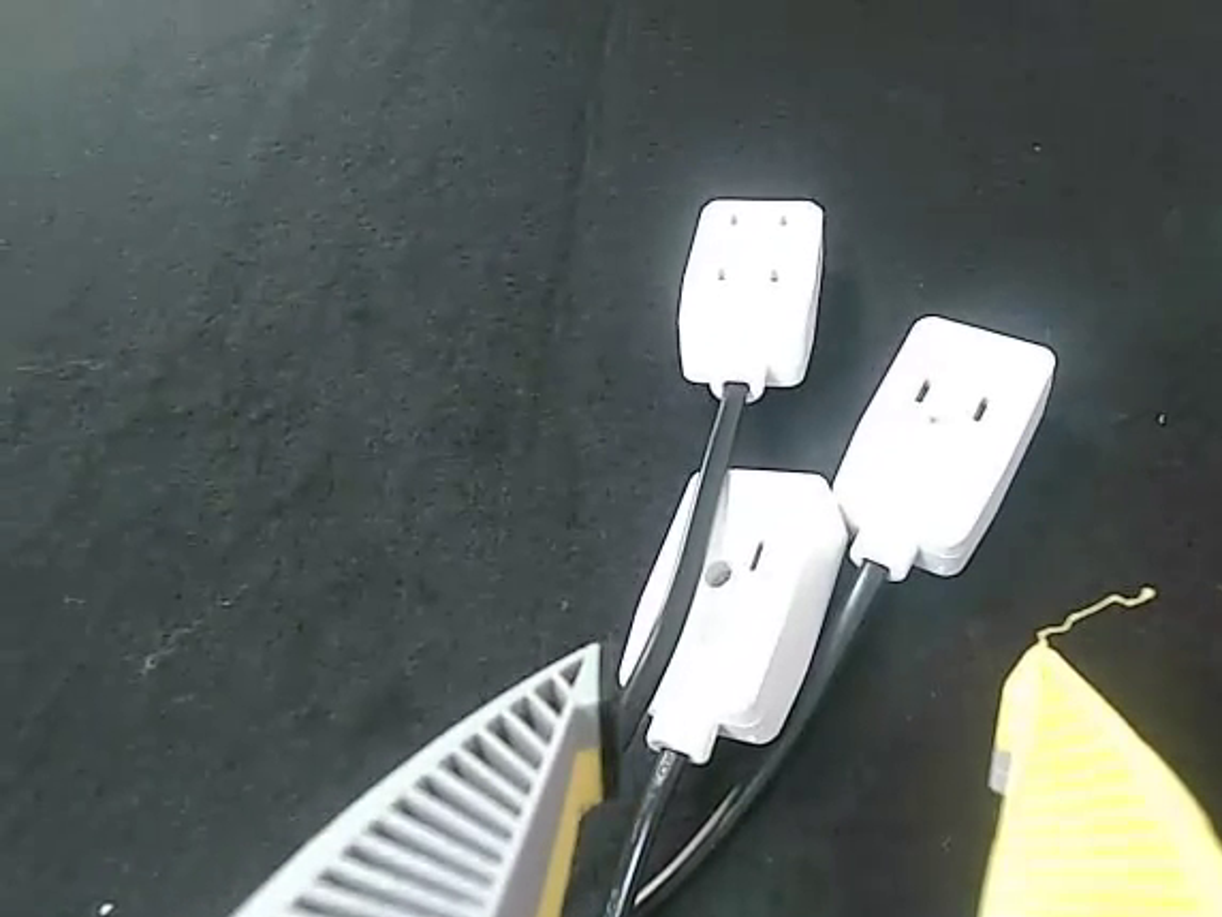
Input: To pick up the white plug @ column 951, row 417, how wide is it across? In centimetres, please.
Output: about 3.0 centimetres
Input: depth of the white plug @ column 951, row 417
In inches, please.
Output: about 7.4 inches
